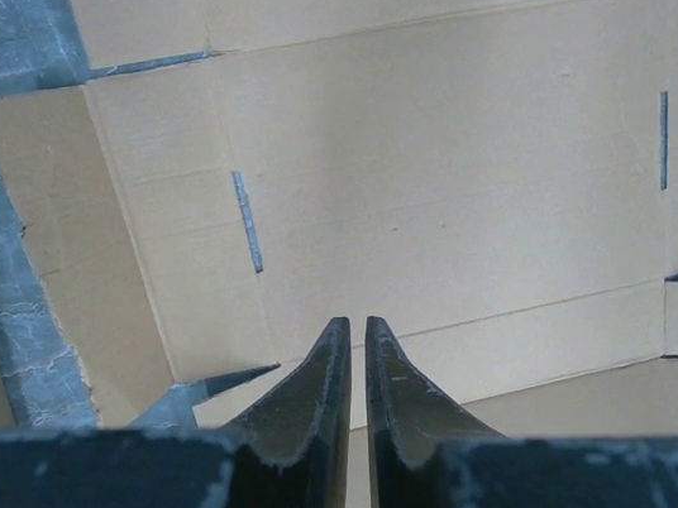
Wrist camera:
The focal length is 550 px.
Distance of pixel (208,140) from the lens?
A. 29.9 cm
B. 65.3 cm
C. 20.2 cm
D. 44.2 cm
A.
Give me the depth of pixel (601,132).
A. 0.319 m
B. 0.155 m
A.
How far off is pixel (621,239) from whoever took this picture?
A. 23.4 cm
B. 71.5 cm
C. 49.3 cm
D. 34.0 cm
D.
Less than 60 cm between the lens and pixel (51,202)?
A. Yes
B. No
A.
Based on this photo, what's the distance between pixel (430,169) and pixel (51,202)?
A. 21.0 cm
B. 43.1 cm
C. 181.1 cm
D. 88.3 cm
A.
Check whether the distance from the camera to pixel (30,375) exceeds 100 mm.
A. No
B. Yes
B.
